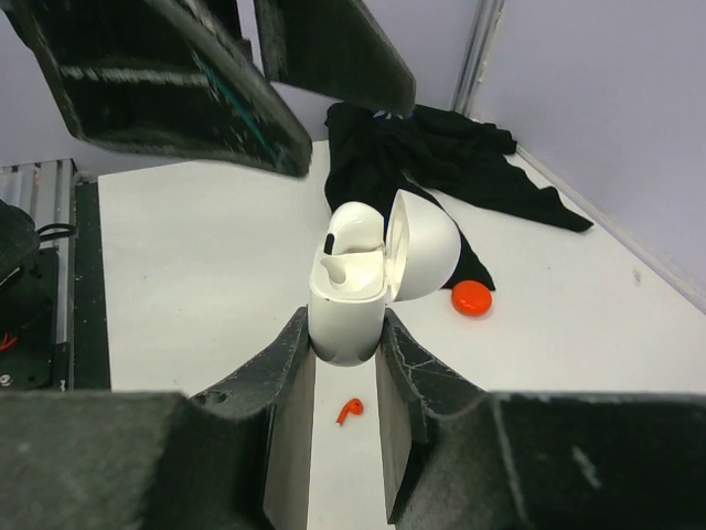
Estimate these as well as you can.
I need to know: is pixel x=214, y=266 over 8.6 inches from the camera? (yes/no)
yes
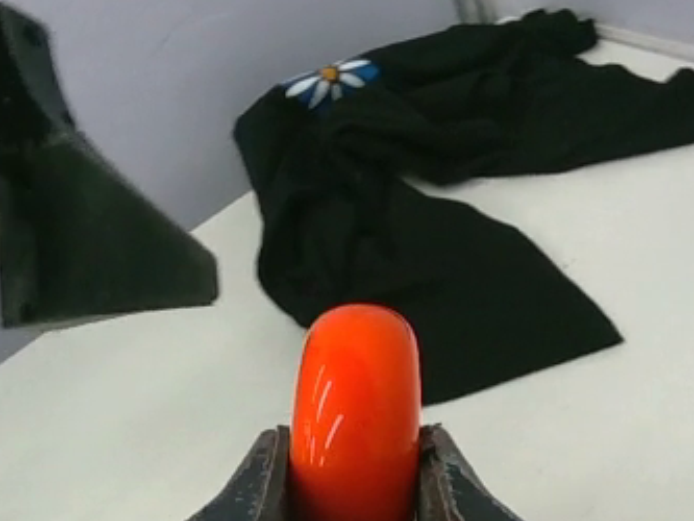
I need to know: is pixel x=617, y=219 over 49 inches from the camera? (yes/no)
no
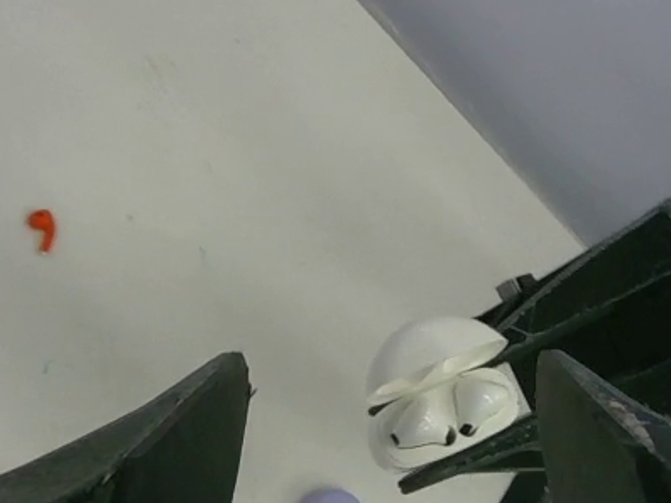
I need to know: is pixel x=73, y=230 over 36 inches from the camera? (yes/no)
no
